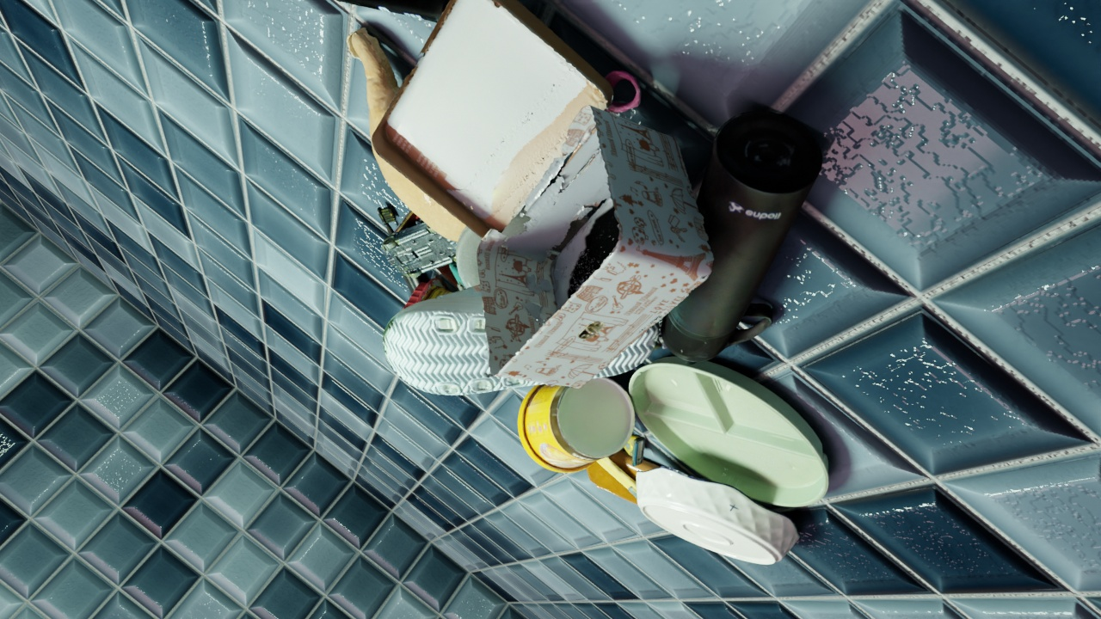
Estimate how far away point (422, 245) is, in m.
0.864
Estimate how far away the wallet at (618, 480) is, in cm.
110.5
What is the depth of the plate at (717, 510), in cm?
95.8
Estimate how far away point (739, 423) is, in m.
0.824
